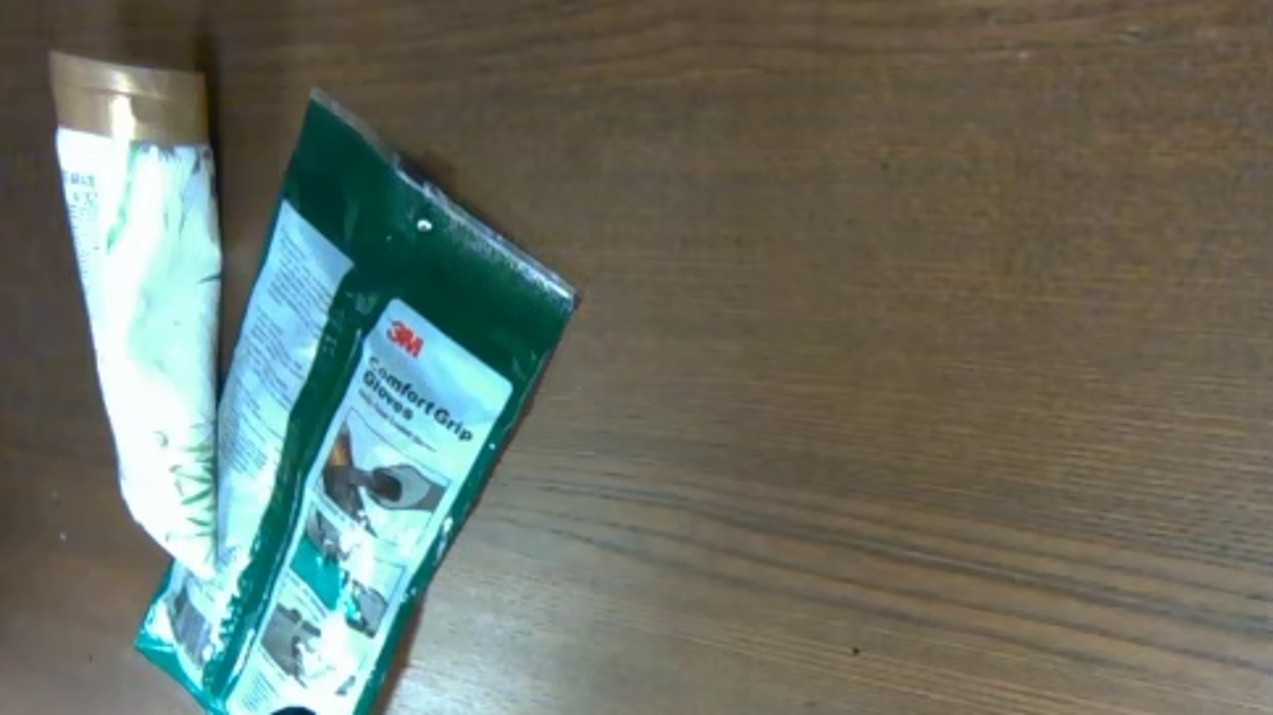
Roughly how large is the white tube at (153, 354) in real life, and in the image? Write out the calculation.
Actual size ≈ 20.1 cm
Edge pixels: (127, 68), (171, 552)
Size in the image = √((171 - 127)² + (552 - 68)²) = 486 px
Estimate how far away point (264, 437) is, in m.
0.358
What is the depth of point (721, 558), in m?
0.296
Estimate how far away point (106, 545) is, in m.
0.448
